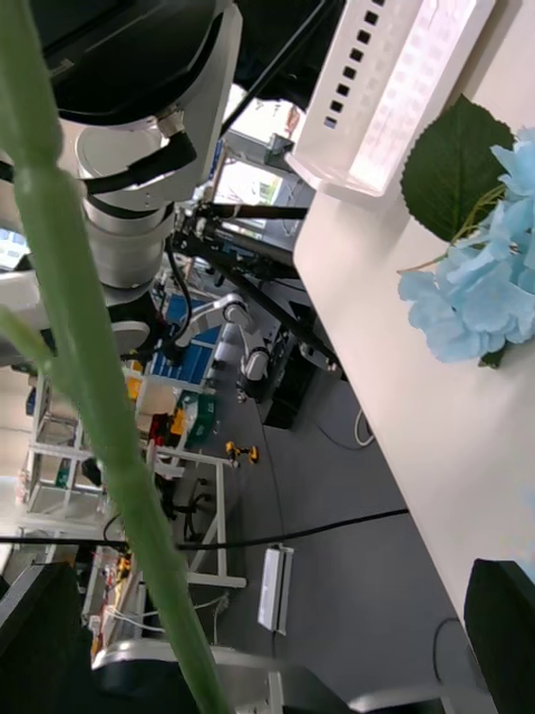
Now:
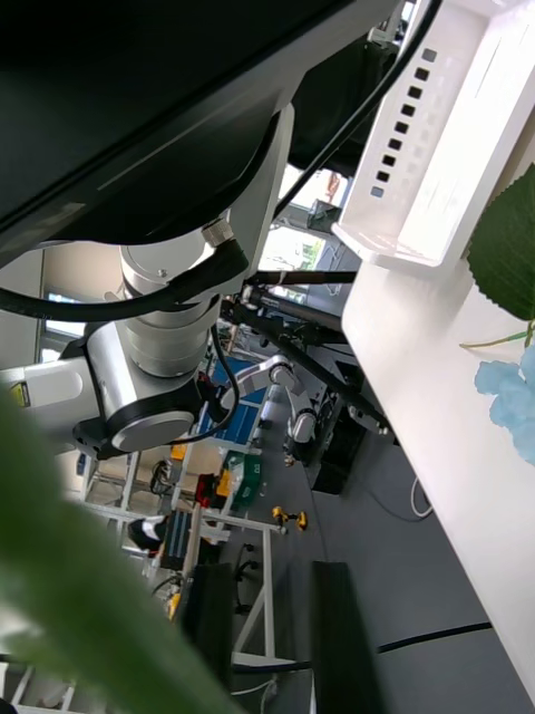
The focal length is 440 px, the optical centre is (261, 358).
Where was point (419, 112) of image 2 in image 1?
[375, 39]
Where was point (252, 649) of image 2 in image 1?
[206, 570]
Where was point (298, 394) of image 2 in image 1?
[251, 333]
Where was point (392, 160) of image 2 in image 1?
[346, 89]
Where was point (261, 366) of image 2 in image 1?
[215, 304]
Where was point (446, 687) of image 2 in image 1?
[376, 587]
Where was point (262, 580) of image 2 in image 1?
[215, 510]
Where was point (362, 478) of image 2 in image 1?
[311, 412]
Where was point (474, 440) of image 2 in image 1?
[402, 354]
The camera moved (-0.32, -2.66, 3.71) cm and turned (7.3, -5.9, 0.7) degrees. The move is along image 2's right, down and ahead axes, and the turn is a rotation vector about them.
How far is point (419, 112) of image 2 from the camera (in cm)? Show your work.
Match in image 1: (375, 39)
Lens distortion: too large to triangulate
Depth by eye ≈ 67.1 cm
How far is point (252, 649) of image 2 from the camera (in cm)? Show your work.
Match in image 1: (206, 570)
Lens distortion: small
Corrected for the turn = (206, 570) rotated by (-7.3, 5.9, -0.7) degrees = (252, 642)
Shift in y = 642 - 649 = -7 px, too small to triangulate
Depth by eye ≈ 321.6 cm
